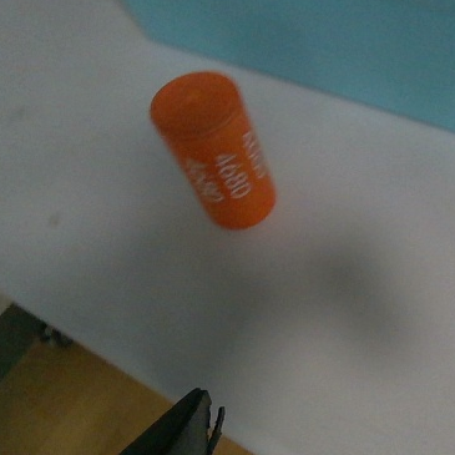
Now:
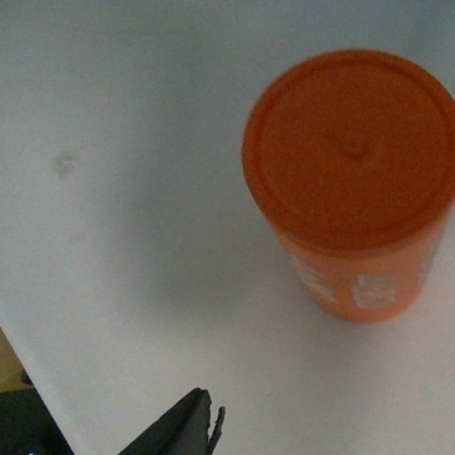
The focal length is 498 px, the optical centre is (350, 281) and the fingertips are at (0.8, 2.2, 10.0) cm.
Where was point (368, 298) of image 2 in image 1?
[233, 183]
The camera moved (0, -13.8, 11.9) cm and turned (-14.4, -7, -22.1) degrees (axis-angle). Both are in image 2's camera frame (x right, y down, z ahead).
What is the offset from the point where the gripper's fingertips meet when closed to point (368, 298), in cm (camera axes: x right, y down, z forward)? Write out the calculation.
In image 1: (233, 183)
Lens distortion: small
Corrected for the turn = (233, 183) rotated by (14.4, 7, 22.1) degrees = (360, 20)
Parallax in y = 20 − 298 = -278 px
Pixels from centre = 20 − 281 = -261 px
Depth = (focal length × move down − pixels from centre × move ahead) / parallax = (498 × (-13.8) − (-261) × 11.9) / (-278) = (-6872.4 − (-3105.9)) / (-278) = -3766.5 / (-278) = 13.5 cm
Right of the camera = (x − centre x) × depth / focal length = (368 − 350) × 13.5 / 498 = 0.5 cm
Down from the camera = (y − centre y) × depth / focal length = (298 − 281) × 13.5 / 498 = 0.5 cm
Offset = (right, down, depth) − fingertips = (0.5, 0.5, 13.5) − (0.8, 2.2, 10.0) = (-0.3, -1.7, 3.5) cm
If I closed now, would that point be between the fingertips? no
